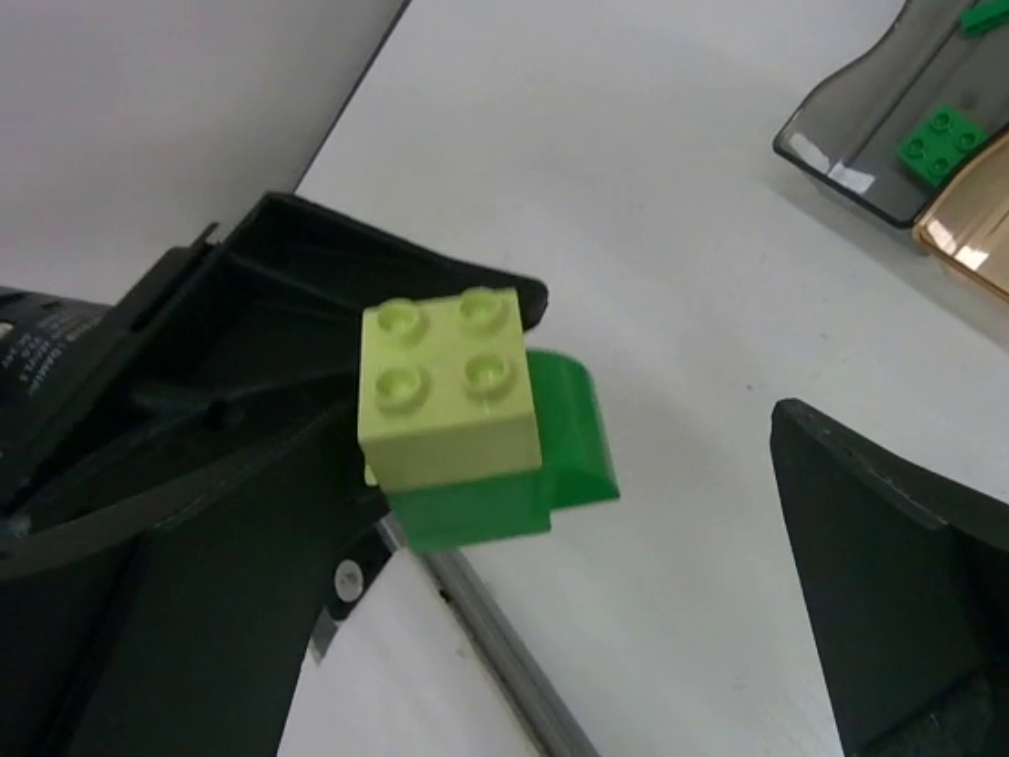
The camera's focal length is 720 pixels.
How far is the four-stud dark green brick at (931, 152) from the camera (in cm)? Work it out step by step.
Physical size ≈ 3.5 cm
Opposite edges: (911, 174), (966, 118)
Size in pixels = √((966 - 911)² + (174 - 118)²) = 78 px
Depth = focal length × physical size / size in pixels = 720 × 3.5 / 78 = 32.3 cm
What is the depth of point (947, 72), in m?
0.368
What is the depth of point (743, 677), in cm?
37.1
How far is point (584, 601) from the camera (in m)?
0.430
